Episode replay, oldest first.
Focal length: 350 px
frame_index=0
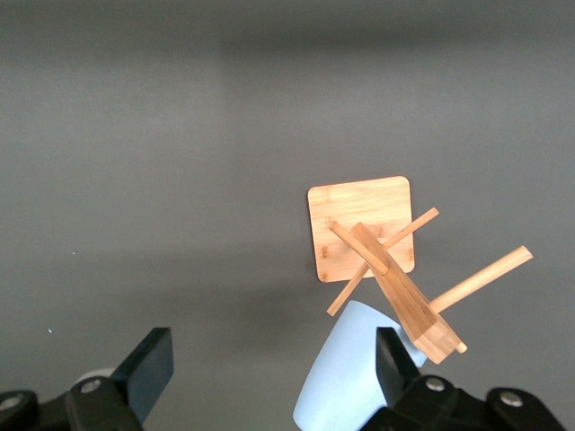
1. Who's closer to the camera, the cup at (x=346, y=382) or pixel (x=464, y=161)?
The cup at (x=346, y=382), I think.
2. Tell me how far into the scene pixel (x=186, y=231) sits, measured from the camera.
Approximately 58.1 centimeters.
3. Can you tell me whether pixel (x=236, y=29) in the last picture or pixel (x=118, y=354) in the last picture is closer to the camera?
Pretty sure it's pixel (x=236, y=29) in the last picture.
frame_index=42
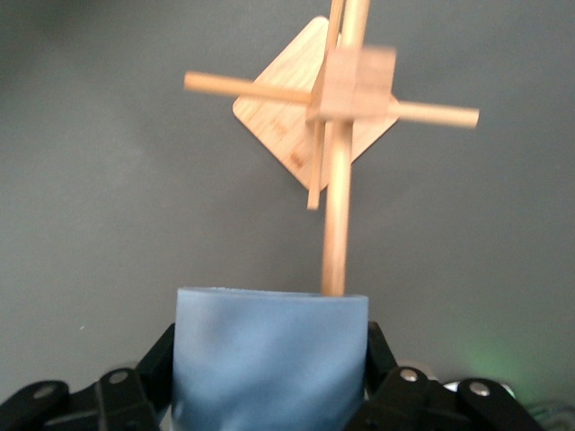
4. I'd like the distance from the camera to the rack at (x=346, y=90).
About 12.6 centimeters from the camera.
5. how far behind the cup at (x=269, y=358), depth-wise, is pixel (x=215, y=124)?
It's 35.4 centimeters farther away.
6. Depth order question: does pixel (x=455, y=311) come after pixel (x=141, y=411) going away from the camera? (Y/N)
Y
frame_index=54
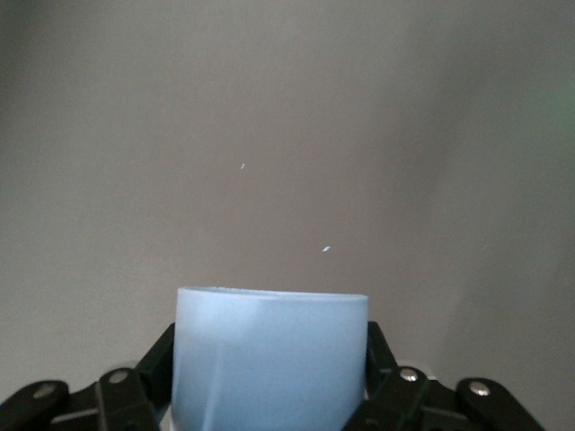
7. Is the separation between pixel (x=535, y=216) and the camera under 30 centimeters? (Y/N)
N
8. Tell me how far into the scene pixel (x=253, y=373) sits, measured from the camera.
That's 10.4 centimeters.
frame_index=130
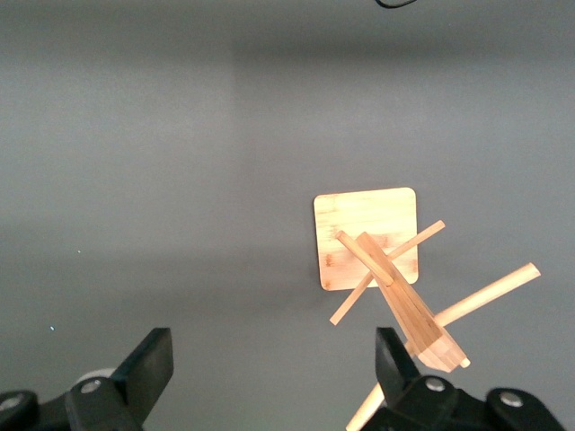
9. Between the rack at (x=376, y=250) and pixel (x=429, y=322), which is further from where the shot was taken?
The rack at (x=376, y=250) is deeper.
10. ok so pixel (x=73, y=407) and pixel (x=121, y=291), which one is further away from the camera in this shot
That's pixel (x=121, y=291).
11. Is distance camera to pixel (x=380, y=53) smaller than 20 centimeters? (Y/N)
N
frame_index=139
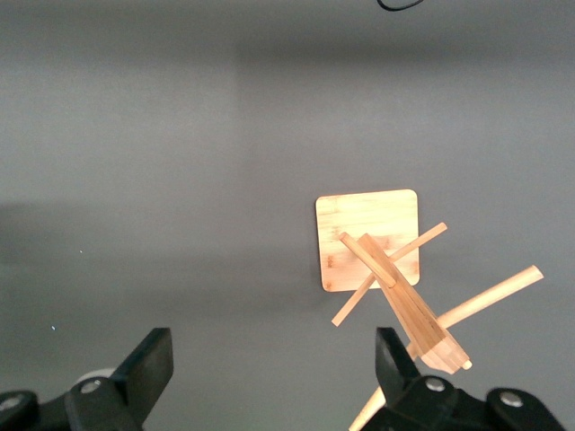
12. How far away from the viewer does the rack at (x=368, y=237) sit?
It's roughly 54.4 centimeters from the lens.
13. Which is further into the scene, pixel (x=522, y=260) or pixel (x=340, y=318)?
Pixel (x=522, y=260), I'd say.
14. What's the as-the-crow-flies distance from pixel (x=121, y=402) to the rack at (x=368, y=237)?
It's about 47.8 centimeters.
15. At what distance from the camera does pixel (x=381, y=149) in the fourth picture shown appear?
Approximately 55.2 centimeters.
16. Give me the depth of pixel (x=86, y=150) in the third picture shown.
About 44.0 centimeters.
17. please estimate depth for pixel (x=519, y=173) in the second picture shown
I'd estimate 47.1 centimeters.
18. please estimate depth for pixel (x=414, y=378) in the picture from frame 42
Estimated at 10.7 centimeters.
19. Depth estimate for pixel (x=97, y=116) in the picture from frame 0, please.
Maybe 55.1 centimeters.
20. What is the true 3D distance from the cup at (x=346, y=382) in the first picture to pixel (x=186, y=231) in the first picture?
Estimated: 39.9 centimeters.
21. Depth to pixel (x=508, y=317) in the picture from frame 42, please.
Estimated at 52.3 centimeters.
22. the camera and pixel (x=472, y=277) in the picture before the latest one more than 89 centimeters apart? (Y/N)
N
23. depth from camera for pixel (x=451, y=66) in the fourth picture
That's 52.8 centimeters.
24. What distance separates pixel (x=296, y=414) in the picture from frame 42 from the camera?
It's roughly 11.0 centimeters from the lens.
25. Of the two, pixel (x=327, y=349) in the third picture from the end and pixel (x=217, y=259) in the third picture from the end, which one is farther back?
Farther: pixel (x=217, y=259) in the third picture from the end
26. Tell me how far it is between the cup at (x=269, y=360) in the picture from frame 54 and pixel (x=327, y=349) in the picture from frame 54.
It's about 1.9 centimeters.
